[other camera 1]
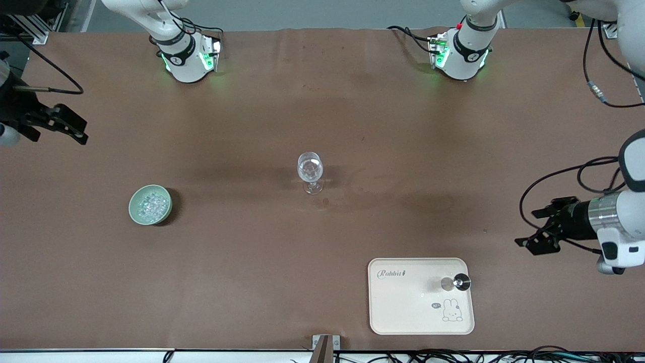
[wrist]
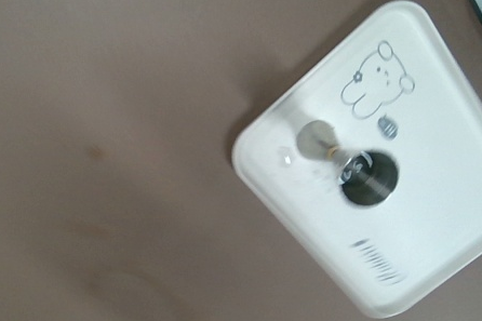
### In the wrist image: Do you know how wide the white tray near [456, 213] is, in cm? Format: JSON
{"value_cm": 23.1}

